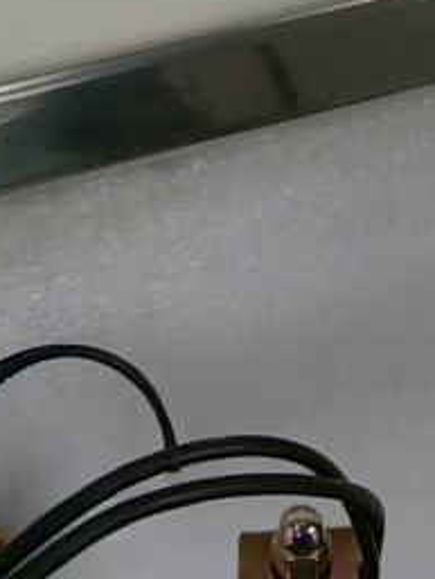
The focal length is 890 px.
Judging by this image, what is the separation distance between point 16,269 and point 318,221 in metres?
0.047

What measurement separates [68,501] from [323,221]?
0.060m

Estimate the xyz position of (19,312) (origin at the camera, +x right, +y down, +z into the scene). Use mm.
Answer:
(-30, 3, 140)

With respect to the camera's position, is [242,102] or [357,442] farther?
[357,442]

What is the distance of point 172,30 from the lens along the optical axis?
130 mm

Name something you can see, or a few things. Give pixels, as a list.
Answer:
- black cable (89, 490)

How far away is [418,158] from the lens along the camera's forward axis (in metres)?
0.139

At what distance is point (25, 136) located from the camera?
123mm

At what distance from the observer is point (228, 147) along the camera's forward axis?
134mm

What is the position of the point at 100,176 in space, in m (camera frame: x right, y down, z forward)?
(-0.017, -0.017, 0.133)

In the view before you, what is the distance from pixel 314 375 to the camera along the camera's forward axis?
15.1 cm

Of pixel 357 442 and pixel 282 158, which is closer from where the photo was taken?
pixel 282 158

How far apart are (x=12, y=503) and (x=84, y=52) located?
75mm

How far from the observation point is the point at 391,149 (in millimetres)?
138

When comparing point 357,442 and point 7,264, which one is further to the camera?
point 357,442

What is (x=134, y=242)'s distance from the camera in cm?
13.8

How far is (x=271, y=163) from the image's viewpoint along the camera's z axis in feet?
0.446

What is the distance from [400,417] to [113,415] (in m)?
0.050
